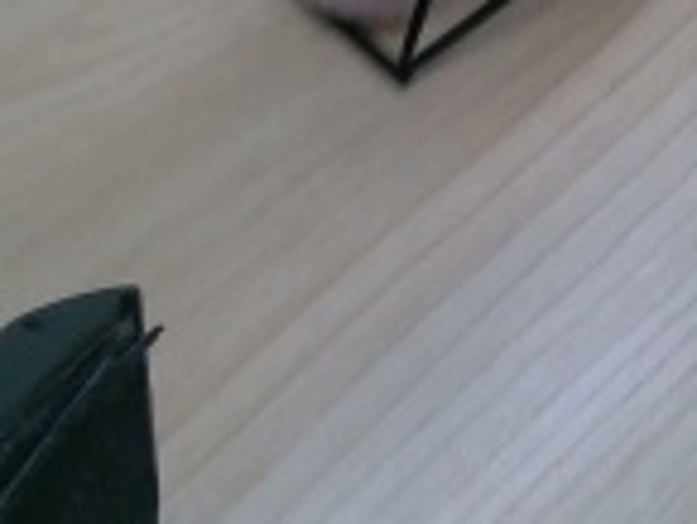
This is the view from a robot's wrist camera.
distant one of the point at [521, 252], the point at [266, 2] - the point at [266, 2]
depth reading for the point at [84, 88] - 269 mm
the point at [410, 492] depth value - 212 mm
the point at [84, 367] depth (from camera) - 85 mm
